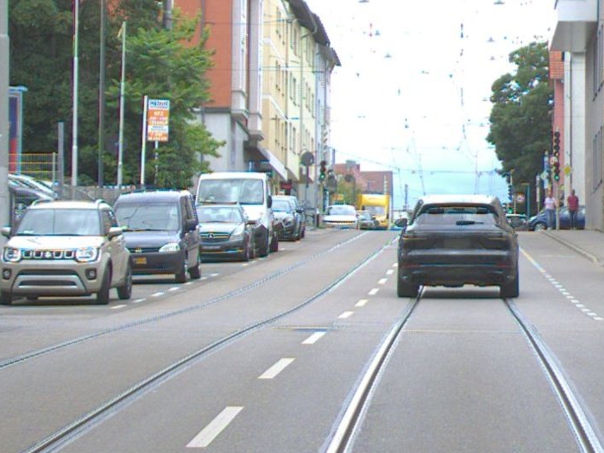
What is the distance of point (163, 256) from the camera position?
5482 centimetres

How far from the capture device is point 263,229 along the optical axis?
7328cm

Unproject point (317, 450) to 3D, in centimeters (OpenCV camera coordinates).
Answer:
(9, 126, 1680)

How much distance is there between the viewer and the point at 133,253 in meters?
44.9

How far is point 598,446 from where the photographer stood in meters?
17.0

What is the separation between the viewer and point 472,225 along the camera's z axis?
47.4 metres

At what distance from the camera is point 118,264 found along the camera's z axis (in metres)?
44.5

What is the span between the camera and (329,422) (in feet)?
61.0

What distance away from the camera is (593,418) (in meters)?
19.0

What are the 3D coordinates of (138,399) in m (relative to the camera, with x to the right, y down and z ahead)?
(-1.11, 1.17, 20.22)

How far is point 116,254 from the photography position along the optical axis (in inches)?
1756
